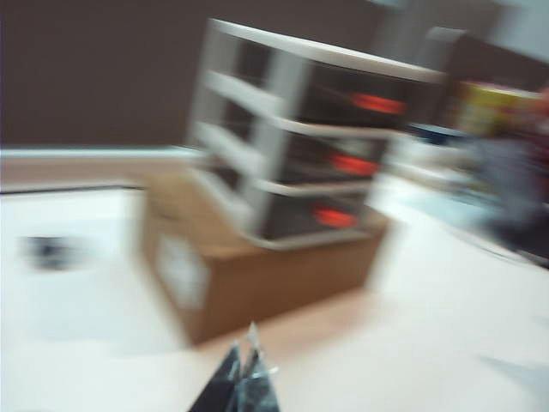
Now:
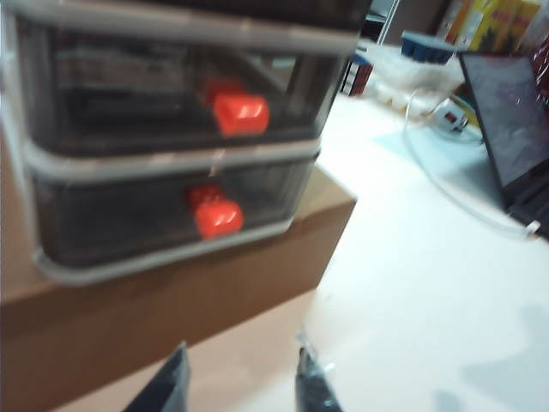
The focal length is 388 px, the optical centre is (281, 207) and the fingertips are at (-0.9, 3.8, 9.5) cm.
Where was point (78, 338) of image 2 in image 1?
[263, 283]
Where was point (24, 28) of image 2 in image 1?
[286, 134]
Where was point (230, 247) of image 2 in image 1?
[337, 242]
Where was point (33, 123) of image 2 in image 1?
[279, 170]
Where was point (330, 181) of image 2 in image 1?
[377, 212]
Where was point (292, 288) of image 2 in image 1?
[352, 281]
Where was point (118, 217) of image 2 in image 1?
[294, 216]
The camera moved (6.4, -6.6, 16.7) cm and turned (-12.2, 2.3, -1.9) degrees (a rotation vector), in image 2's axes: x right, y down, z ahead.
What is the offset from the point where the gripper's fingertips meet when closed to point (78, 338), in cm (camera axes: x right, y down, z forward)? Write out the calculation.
In image 1: (263, 283)
Lens distortion: small
Without the rotation = (263, 283) rotated by (12.2, -2.3, 1.9) degrees = (247, 199)
Disparity in x = 247 - 78 = 169 px
Pixels from centre = 247 - 281 = -34 px
Depth = (focal length * move right - pixels from centre * move ahead) / disparity = (388 * 6.4 - (-34) * 16.7) / 169 = (2483.2 - (-567.8)) / 169 = 3051 / 169 = 18.1 cm
Right of the camera = (x - centre x) * depth / focal length = (78 - 281) * 18.1 / 388 = -9.5 cm
Down from the camera = (y - centre y) * depth / focal length = (338 - 207) * 18.1 / 388 = 6.1 cm
Offset = (right, down, depth) - fingertips = (-9.5, 6.1, 18.1) - (-0.9, 3.8, 9.5) = (-8.6, 2.3, 8.6) cm
If I closed now, would that point be between the fingertips? no
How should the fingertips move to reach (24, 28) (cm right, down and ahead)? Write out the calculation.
In image 1: (286, 134)
Lens distortion: small
Without the rotation = (286, 134) rotated by (12.2, -2.3, 1.9) degrees = (274, 43)
Disparity in x = 274 - 24 = 250 px
Pixels from centre = 274 - 281 = -7 px
Depth = (focal length * move right - pixels from centre * move ahead) / disparity = (388 * 6.4 - (-7) * 16.7) / 250 = (2483.2 - (-116.9)) / 250 = 2600.1 / 250 = 10.4 cm
Right of the camera = (x - centre x) * depth / focal length = (24 - 281) * 10.4 / 388 = -6.9 cm
Down from the camera = (y - centre y) * depth / focal length = (28 - 207) * 10.4 / 388 = -4.8 cm
Offset = (right, down, depth) - fingertips = (-6.9, -4.8, 10.4) - (-0.9, 3.8, 9.5) = (-6.0, -8.6, 0.9) cm
If I closed now, would that point be between the fingertips? no
